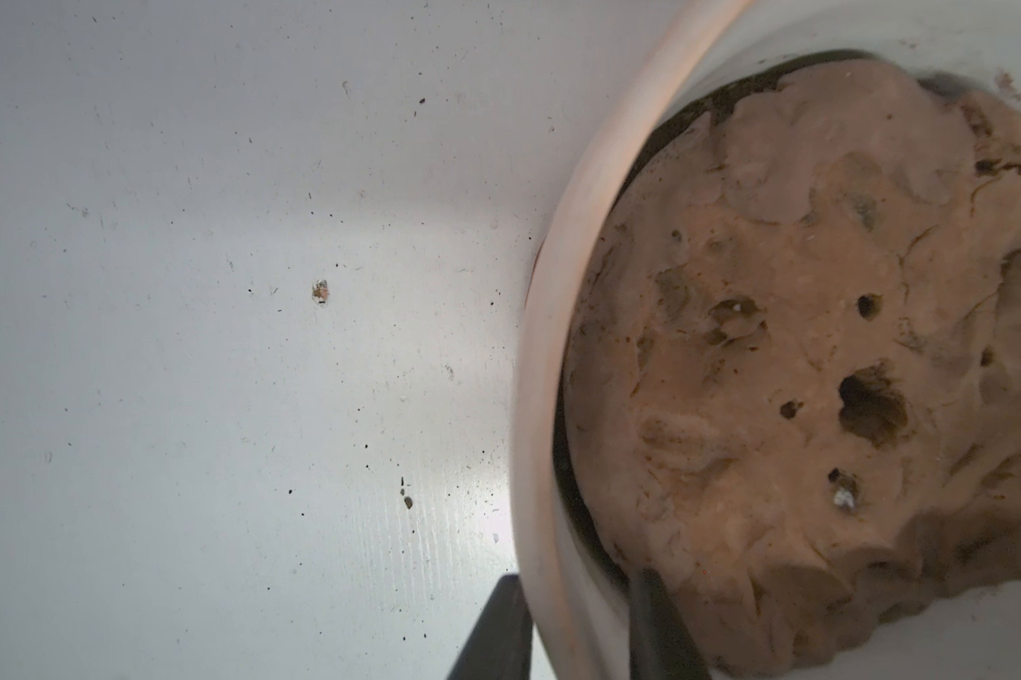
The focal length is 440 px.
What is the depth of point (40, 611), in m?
0.215
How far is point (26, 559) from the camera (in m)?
0.212
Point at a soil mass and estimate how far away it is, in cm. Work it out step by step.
Position in the image: (837, 356)
Opposite edges: (731, 112), (936, 598)
Size in the image = √((936 - 731)² + (598 - 112)²) = 527 px
True size ≈ 14.7 cm
Depth = focal length × true size / size in the image = 440 × 14.7 / 527 = 12.3 cm
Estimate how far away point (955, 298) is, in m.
0.116
